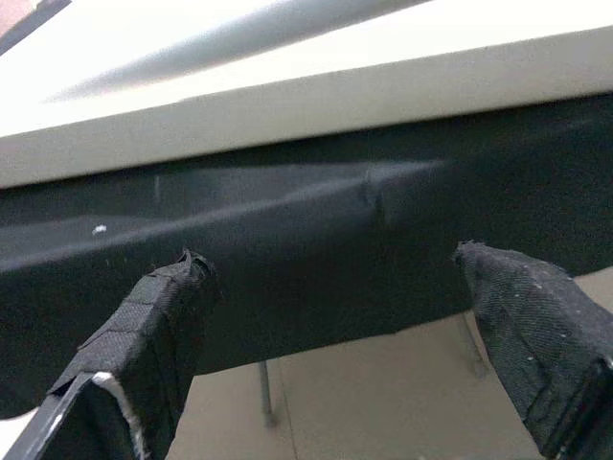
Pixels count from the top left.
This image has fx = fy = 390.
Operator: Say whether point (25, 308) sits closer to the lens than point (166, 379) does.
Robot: No.
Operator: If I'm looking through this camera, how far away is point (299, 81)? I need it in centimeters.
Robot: Its depth is about 18cm.
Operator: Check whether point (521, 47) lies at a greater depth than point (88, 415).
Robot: Yes.
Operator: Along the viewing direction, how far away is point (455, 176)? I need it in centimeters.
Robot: The depth is 17cm.
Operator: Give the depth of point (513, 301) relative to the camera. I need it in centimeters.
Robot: 8cm from the camera.
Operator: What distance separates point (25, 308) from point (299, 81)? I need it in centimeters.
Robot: About 16cm.
